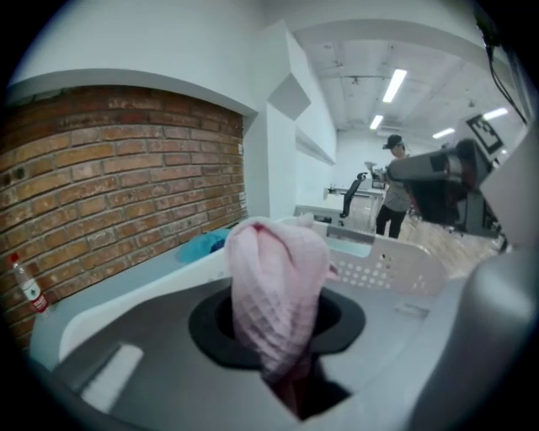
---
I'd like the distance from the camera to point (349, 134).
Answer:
420.5 cm
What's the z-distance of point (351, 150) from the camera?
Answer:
436.0 cm
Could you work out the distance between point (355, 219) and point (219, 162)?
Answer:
325.7 cm
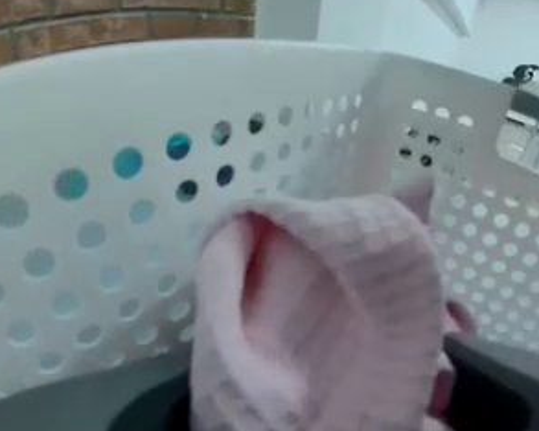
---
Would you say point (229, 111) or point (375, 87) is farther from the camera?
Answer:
point (375, 87)
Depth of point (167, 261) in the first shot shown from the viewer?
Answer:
40.3 cm
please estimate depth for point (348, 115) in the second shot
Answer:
15.1 cm
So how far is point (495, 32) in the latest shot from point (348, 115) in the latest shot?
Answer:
570.2 cm
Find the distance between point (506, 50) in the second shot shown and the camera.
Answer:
316.6 cm
